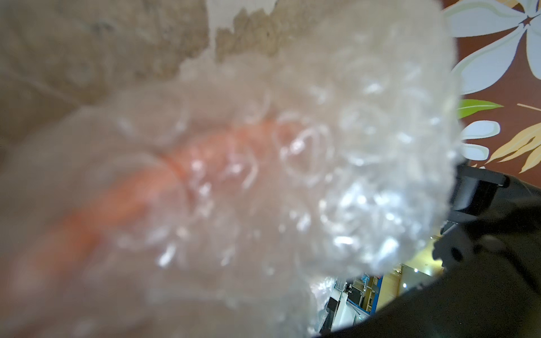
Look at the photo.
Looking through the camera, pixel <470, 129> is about 46.6 cm away.
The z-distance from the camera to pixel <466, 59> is 38.5 cm.
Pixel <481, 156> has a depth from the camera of 49.4 cm.
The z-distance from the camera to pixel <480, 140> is 47.6 cm.
